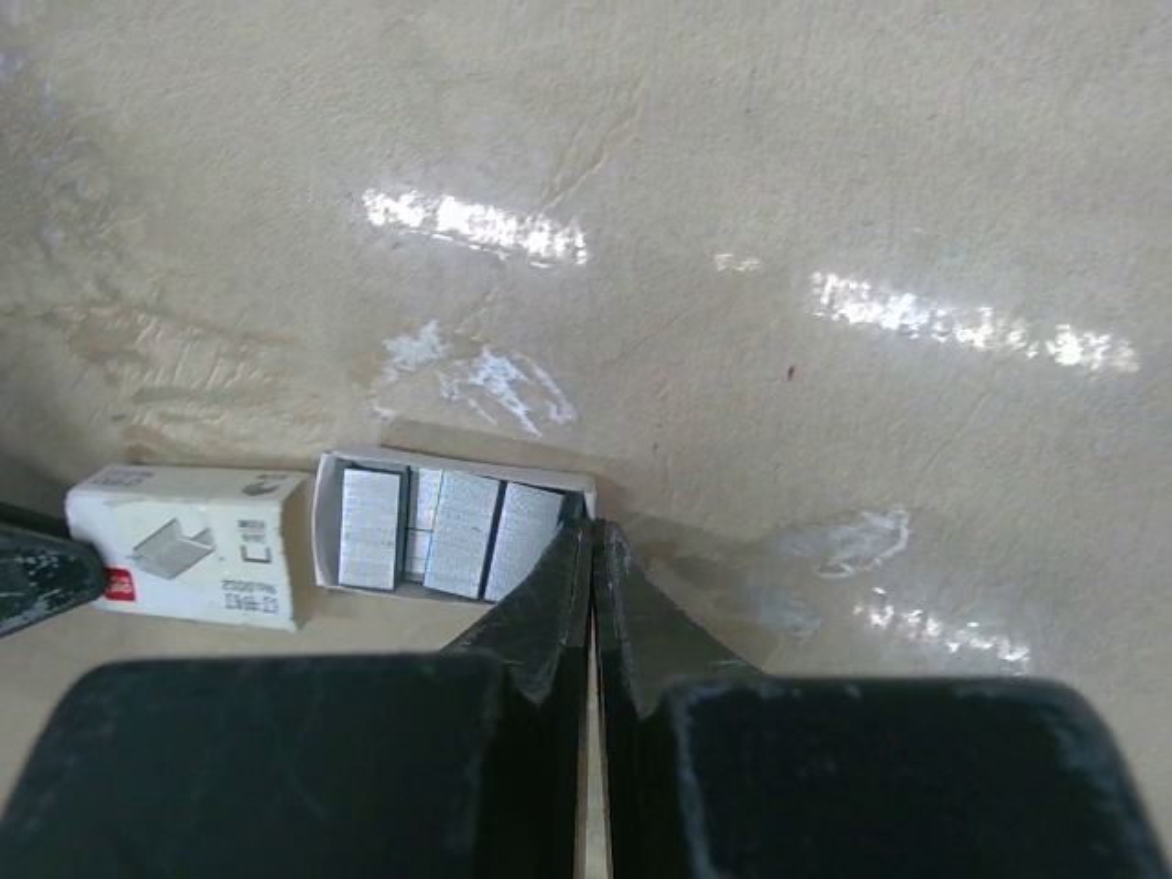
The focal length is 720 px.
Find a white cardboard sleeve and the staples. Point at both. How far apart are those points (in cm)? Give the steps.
White cardboard sleeve: pixel (185, 522), depth ≈ 15.8 cm
Staples: pixel (449, 531), depth ≈ 15.2 cm
Offset across the image ≈ 6.0 cm
Depth offset = 15.8 - 15.2 = 0.6 cm
Straight-line distance = sqrt(offset across the image^2 + depth offset^2) = sqrt(6.0^2 + 0.6^2) = 6.0 cm
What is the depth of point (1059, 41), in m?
0.13
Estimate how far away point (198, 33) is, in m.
0.16
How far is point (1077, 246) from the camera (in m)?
0.13
